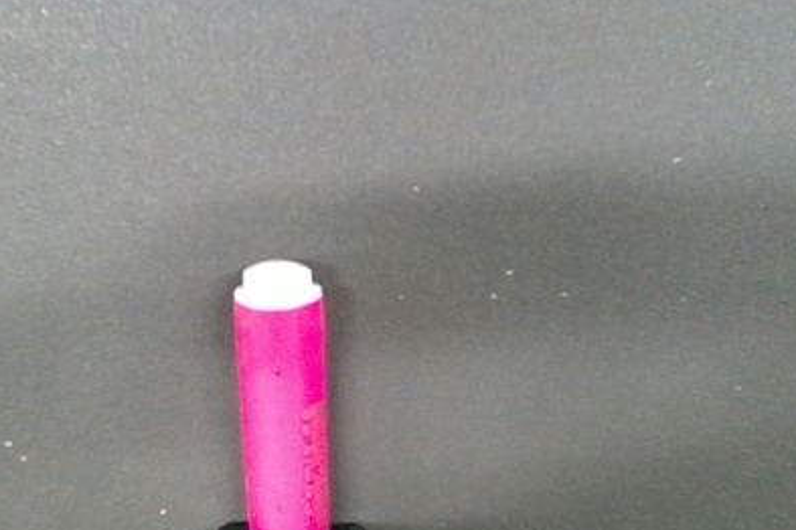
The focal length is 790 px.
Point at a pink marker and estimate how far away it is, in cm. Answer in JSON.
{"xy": [280, 326], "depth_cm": 13.1}
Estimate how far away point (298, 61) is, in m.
0.13
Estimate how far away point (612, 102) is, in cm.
13.6
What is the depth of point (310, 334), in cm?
13.3
